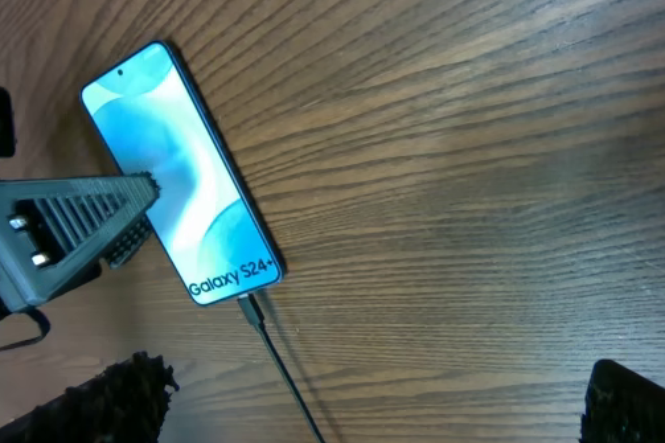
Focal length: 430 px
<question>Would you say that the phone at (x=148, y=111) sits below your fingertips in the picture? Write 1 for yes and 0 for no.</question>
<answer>0</answer>
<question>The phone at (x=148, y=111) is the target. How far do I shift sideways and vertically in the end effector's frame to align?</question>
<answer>left: 0.145m, then up: 0.025m</answer>
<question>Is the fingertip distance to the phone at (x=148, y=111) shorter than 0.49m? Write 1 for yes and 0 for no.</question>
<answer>1</answer>
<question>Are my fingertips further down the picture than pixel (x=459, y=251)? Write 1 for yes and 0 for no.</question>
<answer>1</answer>
